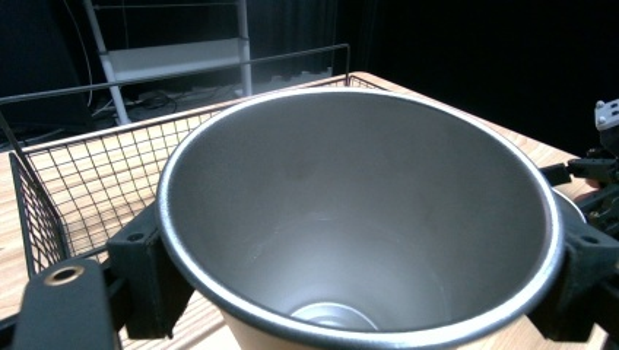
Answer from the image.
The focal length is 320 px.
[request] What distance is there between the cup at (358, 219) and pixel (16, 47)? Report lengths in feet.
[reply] around 5.5 feet
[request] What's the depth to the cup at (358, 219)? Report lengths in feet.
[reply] around 0.4 feet
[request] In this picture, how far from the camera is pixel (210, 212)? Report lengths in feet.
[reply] around 0.3 feet
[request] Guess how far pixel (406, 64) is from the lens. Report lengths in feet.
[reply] around 4.7 feet
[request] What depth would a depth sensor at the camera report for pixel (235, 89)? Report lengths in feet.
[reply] around 7.1 feet
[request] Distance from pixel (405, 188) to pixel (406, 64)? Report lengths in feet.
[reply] around 4.9 feet
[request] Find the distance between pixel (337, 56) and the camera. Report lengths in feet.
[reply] around 5.1 feet
